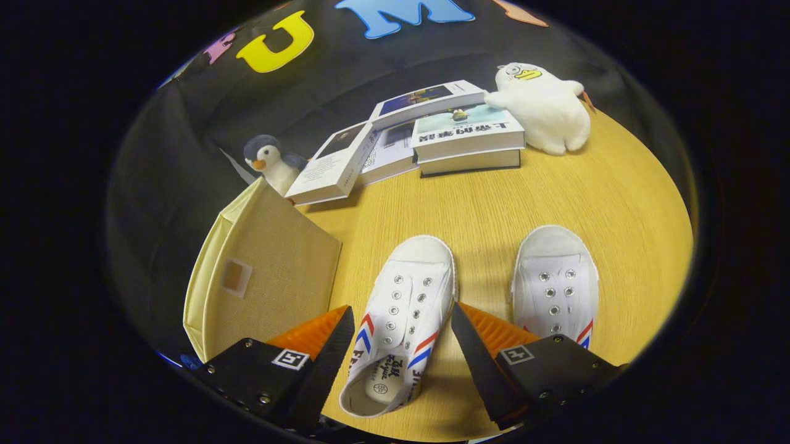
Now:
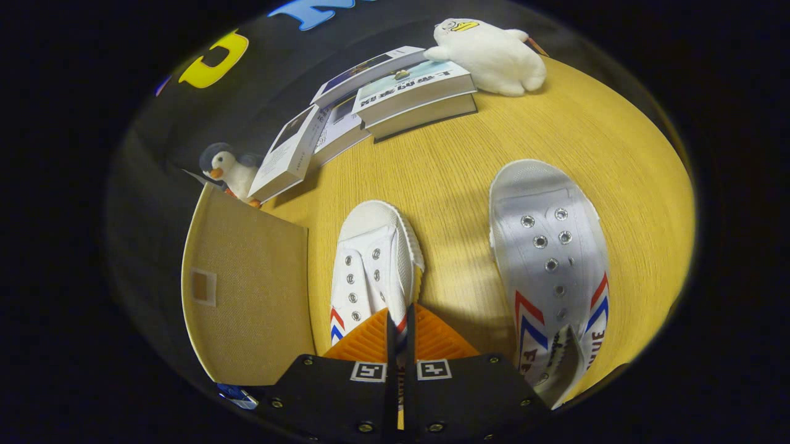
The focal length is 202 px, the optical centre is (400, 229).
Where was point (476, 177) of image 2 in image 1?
[507, 230]
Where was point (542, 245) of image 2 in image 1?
[551, 295]
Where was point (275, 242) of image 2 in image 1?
[312, 250]
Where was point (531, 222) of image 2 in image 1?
[546, 277]
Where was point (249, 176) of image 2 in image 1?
[289, 175]
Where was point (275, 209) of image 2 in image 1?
[309, 215]
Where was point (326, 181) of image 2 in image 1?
[368, 202]
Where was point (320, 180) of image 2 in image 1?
[361, 200]
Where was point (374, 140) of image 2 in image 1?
[421, 175]
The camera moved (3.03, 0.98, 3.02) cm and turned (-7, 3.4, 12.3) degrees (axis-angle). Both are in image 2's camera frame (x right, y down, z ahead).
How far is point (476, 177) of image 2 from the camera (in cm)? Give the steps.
In image 1: (507, 230)
Lens distortion: too large to triangulate
Depth ≈ 18.6 cm
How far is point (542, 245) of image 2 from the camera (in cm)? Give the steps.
In image 1: (551, 295)
Lens distortion: too large to triangulate
Depth ≈ 10.2 cm
